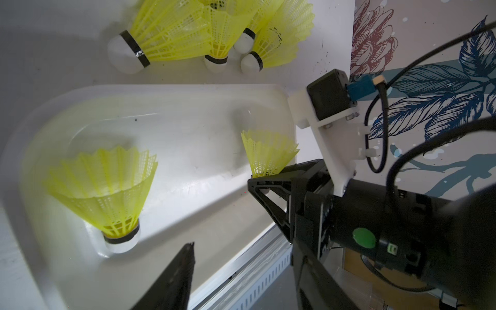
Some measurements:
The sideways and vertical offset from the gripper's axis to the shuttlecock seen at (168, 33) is 5.9 centimetres to the left and 10.3 centimetres up.
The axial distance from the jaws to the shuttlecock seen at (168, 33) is 9.3 centimetres.
